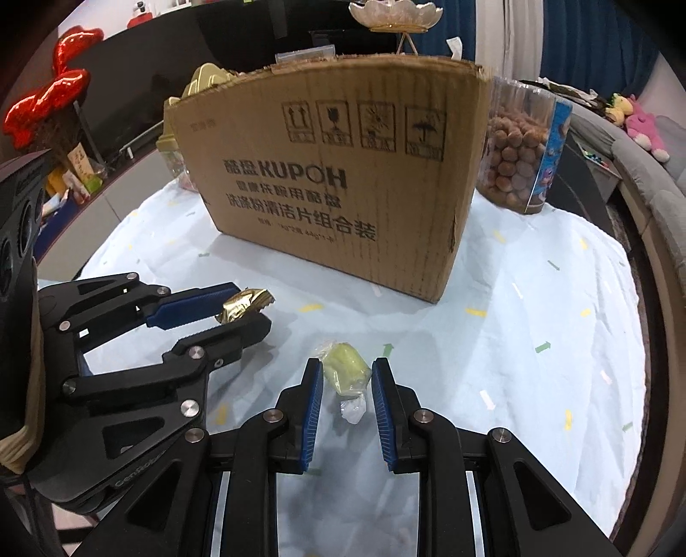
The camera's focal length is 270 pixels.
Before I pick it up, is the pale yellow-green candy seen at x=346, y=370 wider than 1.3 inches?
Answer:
no
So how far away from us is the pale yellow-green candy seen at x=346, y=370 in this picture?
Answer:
11.9 centimeters
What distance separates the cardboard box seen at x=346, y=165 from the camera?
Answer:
12.3 centimeters
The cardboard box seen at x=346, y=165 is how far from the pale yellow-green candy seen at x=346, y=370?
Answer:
10.1 centimeters
